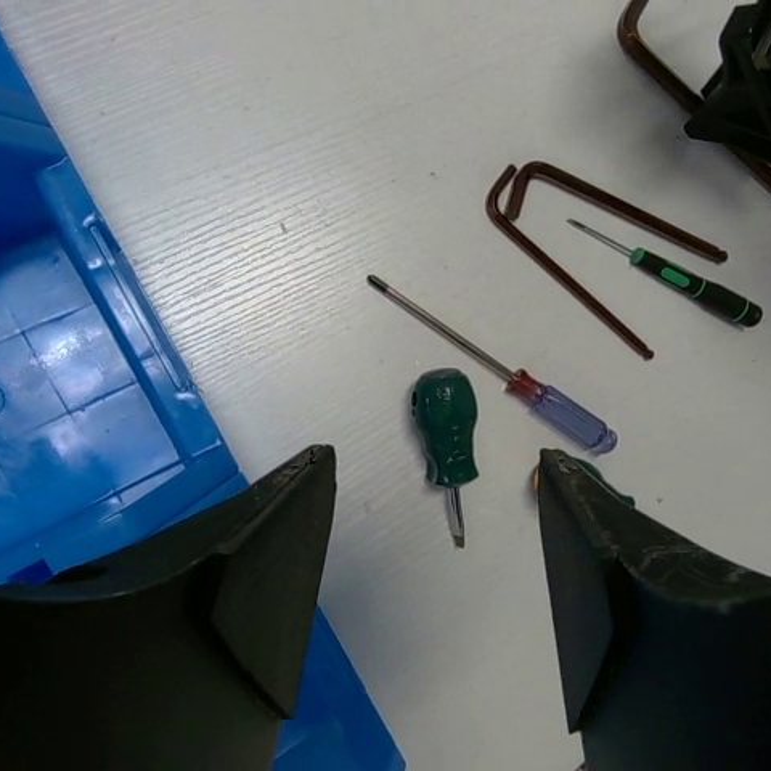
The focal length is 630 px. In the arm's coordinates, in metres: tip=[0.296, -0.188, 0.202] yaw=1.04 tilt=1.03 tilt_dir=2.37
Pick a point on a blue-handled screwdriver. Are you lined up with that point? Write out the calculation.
Blue-handled screwdriver: at (545, 400)
Spot straight below the gripper: (310, 457)
Offset right in the image ≈ 0.129 m
Offset up in the image ≈ 0.033 m
Image right, in the arm's axes = (cos(yaw), sin(yaw)) = (cos(1.04), sin(1.04)) = (0.506, 0.862)
Image up, in the arm's axes = (-sin(yaw), cos(yaw)) = (-0.862, 0.506)
Move = offset right × image right + offset up × image up = 0.129 × (0.506, 0.862) + 0.033 × (-0.862, 0.506) = (0.037, 0.128) m
New position = tip + move = (0.296, -0.188) + (0.037, 0.128) = (0.333, -0.060) m
Distance to move = √(0.037² + 0.128²) = 0.133 m
Lined up (within 0.02 m)? 0.133 ≥ 0.02, so no
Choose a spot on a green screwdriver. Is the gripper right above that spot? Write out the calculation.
Green screwdriver: at (445, 413)
Spot straight below the gripper: (310, 457)
Offset right in the image ≈ 0.063 m
Offset up in the image ≈ 0.023 m
Image right, in the arm's axes = (cos(yaw), sin(yaw)) = (cos(1.04), sin(1.04)) = (0.506, 0.862)
Image up, in the arm's axes = (-sin(yaw), cos(yaw)) = (-0.862, 0.506)
Move = offset right × image right + offset up × image up = 0.063 × (0.506, 0.862) + 0.023 × (-0.862, 0.506) = (0.012, 0.066) m
New position = tip + move = (0.296, -0.188) + (0.012, 0.066) = (0.308, -0.122) m
Distance to move = √(0.012² + 0.066²) = 0.067 m
Lined up (within 0.02 m)? 0.067 ≥ 0.02, so no
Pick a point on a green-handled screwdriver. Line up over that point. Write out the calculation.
Green-handled screwdriver: at (734, 309)
Spot straight below the gripper: (310, 457)
Offset right in the image ≈ 0.266 m
Offset up in the image ≈ 0.097 m
Image right, in the arm's axes = (cos(yaw), sin(yaw)) = (cos(1.04), sin(1.04)) = (0.506, 0.862)
Image up, in the arm's axes = (-sin(yaw), cos(yaw)) = (-0.862, 0.506)
Move = offset right × image right + offset up × image up = 0.266 × (0.506, 0.862) + 0.097 × (-0.862, 0.506) = (0.051, 0.278) m
New position = tip + move = (0.296, -0.188) + (0.051, 0.278) = (0.347, 0.090) m
Distance to move = √(0.051² + 0.278²) = 0.283 m
Lined up before the move (within 0.02 m)? 0.283 ≥ 0.02, so no
